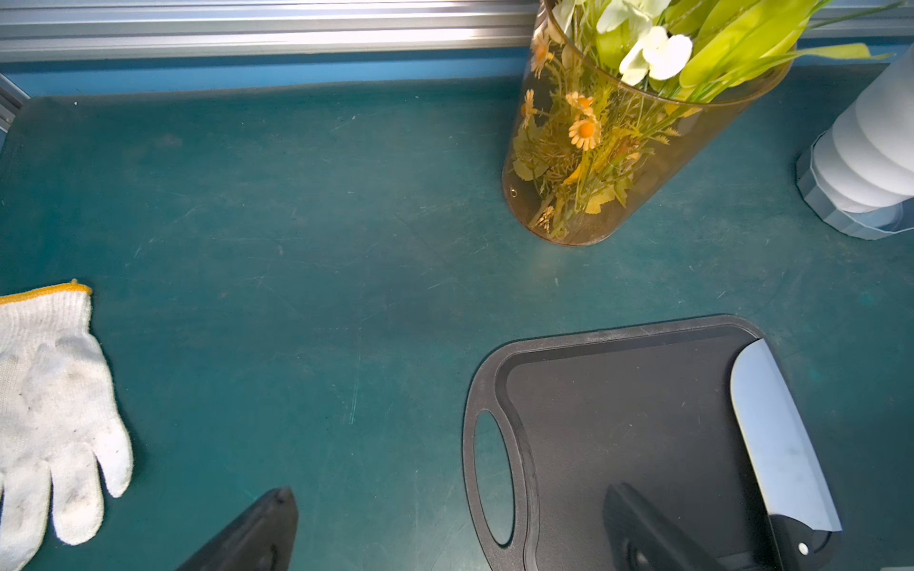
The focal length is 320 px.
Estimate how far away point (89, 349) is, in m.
0.265
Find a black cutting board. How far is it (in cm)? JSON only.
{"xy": [610, 407], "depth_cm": 28.4}
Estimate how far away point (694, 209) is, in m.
0.349
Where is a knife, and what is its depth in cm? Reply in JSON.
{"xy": [804, 520], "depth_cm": 26.7}
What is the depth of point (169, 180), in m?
0.323
